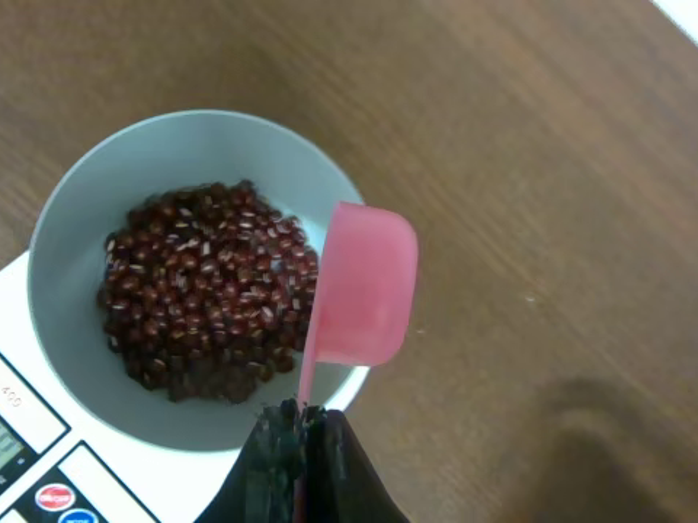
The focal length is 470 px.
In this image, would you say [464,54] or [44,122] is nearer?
[44,122]

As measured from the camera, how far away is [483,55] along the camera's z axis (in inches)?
12.47

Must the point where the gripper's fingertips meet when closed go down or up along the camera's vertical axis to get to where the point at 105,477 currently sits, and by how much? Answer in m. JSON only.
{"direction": "down", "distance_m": 0.058}

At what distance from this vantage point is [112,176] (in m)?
0.167

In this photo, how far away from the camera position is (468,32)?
317 millimetres

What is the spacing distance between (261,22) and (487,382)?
249 millimetres

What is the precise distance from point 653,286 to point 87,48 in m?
0.370

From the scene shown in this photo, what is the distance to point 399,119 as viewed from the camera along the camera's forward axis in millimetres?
290

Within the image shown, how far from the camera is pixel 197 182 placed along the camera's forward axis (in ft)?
0.660

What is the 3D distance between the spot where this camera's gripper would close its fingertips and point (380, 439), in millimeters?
168

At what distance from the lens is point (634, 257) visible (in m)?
0.317

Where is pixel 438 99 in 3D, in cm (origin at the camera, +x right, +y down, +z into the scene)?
(5.6, -10.2, 30.1)

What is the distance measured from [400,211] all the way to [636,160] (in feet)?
0.581

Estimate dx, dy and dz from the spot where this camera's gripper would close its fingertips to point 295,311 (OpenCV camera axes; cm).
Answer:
(-1.5, -1.3, 10.6)

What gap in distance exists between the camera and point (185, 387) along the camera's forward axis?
0.183 m

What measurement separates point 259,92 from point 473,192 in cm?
14.1

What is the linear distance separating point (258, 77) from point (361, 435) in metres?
0.208

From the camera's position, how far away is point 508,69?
1.050 feet

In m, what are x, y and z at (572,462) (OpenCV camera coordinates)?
(0.126, 0.114, 0.277)

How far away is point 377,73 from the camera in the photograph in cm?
29.3

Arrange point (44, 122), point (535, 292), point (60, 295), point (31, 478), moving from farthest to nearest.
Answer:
1. point (535, 292)
2. point (44, 122)
3. point (31, 478)
4. point (60, 295)

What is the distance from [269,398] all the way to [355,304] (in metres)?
0.094

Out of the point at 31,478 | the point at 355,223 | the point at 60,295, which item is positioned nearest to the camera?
the point at 355,223

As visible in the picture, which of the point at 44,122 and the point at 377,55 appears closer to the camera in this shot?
the point at 44,122

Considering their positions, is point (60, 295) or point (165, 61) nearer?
point (60, 295)

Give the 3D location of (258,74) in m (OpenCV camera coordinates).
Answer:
(-0.053, -0.109, 0.271)

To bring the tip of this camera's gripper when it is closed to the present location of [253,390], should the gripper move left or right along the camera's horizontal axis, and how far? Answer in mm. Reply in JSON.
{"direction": "left", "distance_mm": 31}
